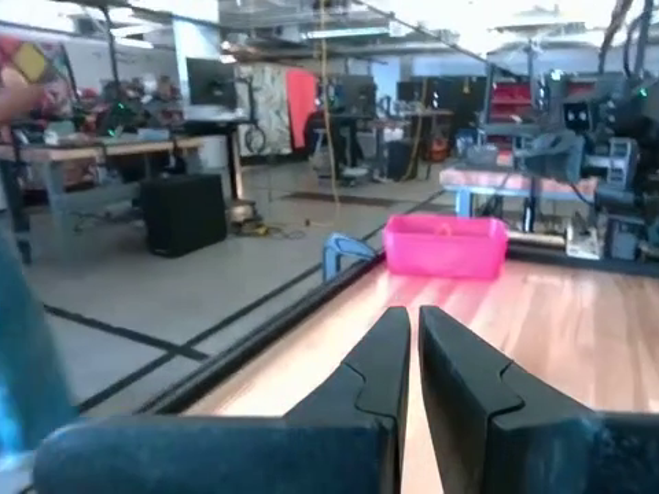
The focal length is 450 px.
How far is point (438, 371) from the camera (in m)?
0.082
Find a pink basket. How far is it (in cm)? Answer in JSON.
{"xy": [438, 246], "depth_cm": 65.8}
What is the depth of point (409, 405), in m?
0.387
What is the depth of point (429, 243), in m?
0.659
